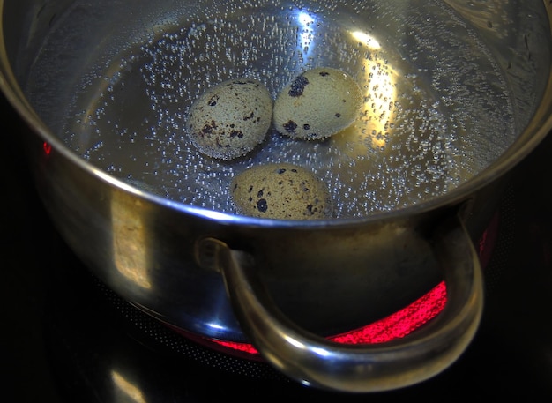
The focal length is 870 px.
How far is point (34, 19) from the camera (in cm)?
33.4
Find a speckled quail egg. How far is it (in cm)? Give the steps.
Pixel: (280, 193)
Opposite edges: (230, 187), (331, 199)
Size in pixels = √((331 - 230)² + (199 - 187)²) = 102 px
True size ≈ 3.7 cm
Depth = focal length · true size / size in pixels = 870 · 3.7 / 102 = 31.6 cm
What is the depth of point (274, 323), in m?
0.225
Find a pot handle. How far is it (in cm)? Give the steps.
Pixel: (356, 358)
Opposite edges: (240, 324), (478, 324)
Size in pixels = 478 - 240 = 238 px
True size ≈ 6.2 cm
Depth = focal length · true size / size in pixels = 870 · 6.2 / 238 = 22.7 cm
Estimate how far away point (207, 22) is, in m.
0.412
